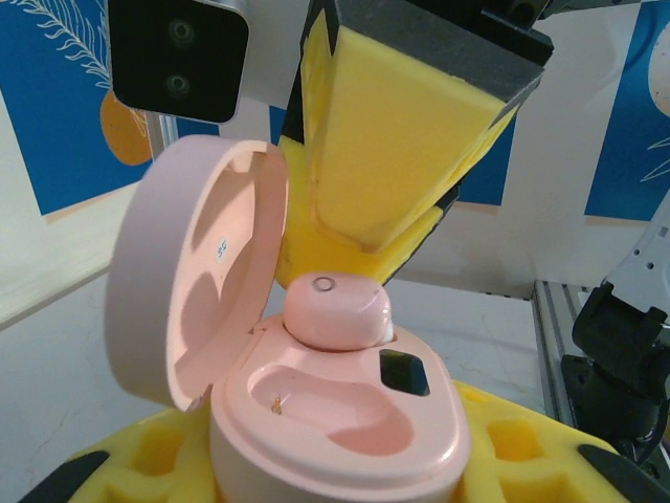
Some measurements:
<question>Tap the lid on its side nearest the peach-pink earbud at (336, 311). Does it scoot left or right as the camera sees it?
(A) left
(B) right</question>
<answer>(A)</answer>
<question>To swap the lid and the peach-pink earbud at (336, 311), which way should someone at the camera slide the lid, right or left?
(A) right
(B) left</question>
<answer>(A)</answer>
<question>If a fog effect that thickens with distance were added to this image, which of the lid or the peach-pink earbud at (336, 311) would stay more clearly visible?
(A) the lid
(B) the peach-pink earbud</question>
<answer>(A)</answer>
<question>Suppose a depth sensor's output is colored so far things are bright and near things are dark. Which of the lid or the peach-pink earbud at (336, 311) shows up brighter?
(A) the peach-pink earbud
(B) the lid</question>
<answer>(A)</answer>
